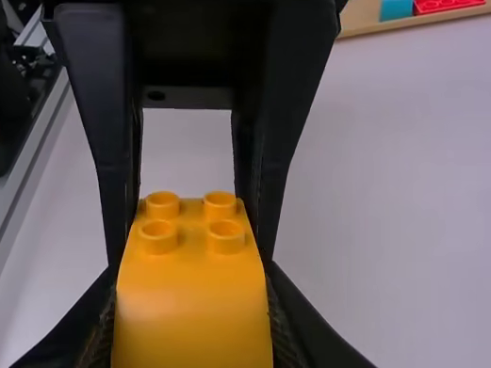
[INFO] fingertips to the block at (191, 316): 0.8 in
